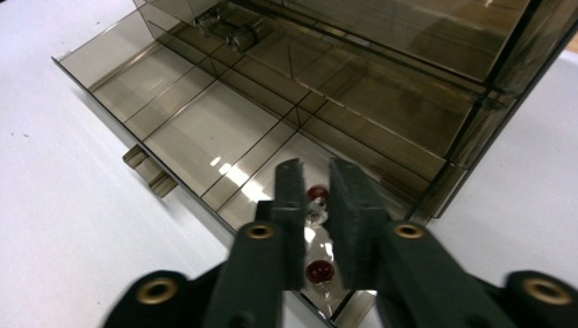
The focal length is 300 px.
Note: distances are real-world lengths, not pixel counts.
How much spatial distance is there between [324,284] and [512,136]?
12.2 centimetres

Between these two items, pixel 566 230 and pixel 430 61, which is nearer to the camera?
pixel 430 61

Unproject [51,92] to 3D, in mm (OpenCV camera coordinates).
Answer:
(-177, -54, 222)

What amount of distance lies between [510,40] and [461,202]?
0.09 m

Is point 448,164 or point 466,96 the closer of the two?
point 466,96

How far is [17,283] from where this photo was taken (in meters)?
0.14

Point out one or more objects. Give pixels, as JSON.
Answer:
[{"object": "small red-beaded trinket", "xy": [315, 193]}]

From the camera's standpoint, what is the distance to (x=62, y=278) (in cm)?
14.0

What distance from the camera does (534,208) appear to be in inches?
5.14

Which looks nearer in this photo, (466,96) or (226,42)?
(466,96)

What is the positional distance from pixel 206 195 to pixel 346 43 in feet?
0.32

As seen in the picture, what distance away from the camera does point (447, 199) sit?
0.384ft

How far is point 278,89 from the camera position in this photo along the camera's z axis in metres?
0.15

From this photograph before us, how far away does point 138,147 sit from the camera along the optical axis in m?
0.15

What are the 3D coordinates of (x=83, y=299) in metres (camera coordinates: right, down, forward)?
(-0.092, 0.061, 0.133)

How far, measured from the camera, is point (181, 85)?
0.666 feet

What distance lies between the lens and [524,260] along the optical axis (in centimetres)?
12.0

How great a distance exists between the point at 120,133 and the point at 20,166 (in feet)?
0.21
